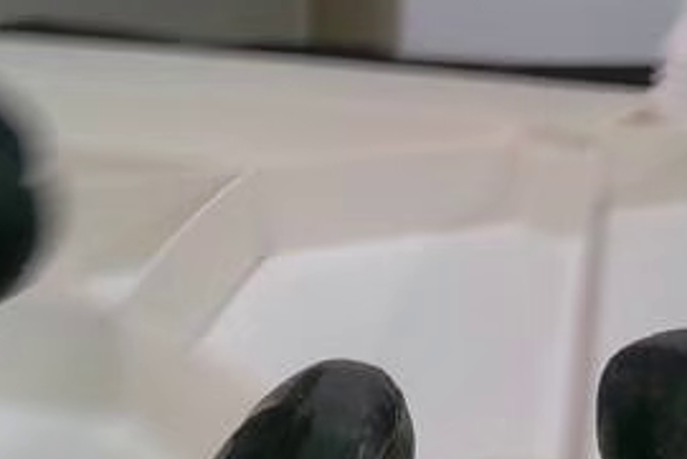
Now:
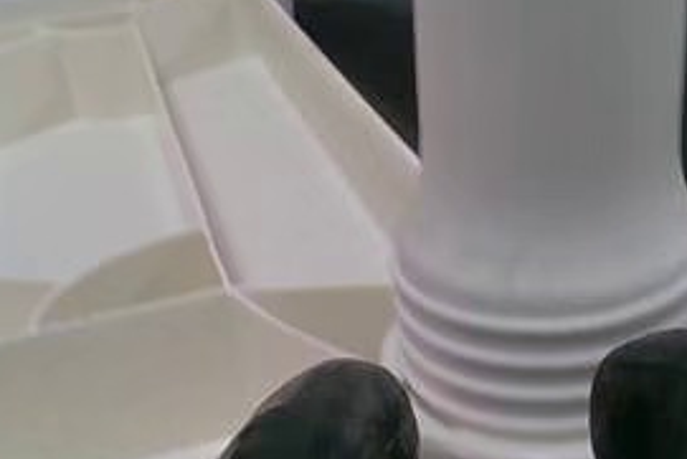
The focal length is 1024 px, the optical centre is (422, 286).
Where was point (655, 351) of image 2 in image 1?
on the gripper
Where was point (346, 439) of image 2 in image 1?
on the gripper
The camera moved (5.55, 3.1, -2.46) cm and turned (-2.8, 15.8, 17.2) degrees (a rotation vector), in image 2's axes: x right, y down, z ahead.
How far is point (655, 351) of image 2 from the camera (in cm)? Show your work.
In image 1: it moves with the camera, so can't triangulate
Depth by eye ≈ 9.5 cm
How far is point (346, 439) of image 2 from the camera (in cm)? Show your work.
In image 1: it moves with the camera, so can't triangulate
Depth by eye ≈ 7.8 cm
